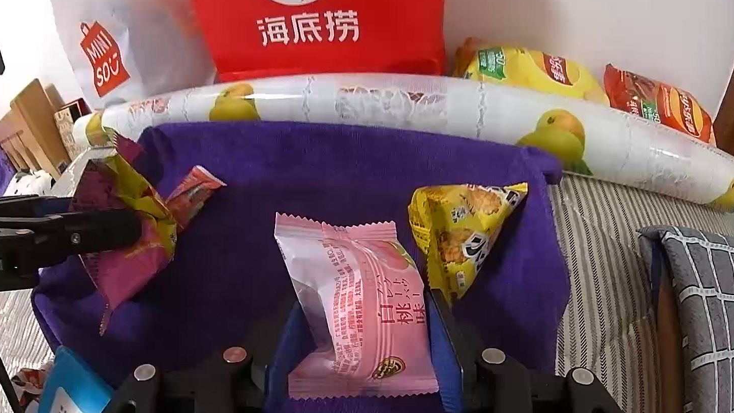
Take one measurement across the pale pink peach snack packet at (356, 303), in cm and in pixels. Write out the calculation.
Actual size ≈ 4.2 cm
Edges: (302, 308), (423, 297)
Size in pixels = √((423 - 302)² + (308 - 297)²) = 121 px
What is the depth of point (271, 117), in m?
0.22
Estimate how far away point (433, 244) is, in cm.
13.5
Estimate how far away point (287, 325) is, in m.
0.09
